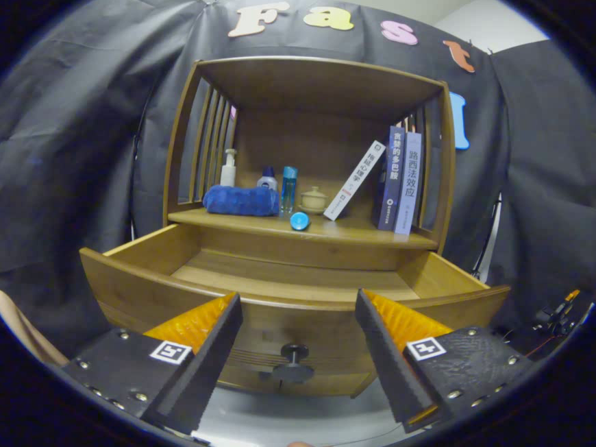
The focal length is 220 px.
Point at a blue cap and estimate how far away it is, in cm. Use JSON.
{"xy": [299, 221], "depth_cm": 38.6}
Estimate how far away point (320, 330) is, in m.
0.146
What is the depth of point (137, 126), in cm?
60.1
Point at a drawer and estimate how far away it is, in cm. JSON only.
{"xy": [175, 269], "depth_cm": 37.2}
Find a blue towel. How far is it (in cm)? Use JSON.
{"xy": [232, 200], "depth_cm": 45.9}
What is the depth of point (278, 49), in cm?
73.2
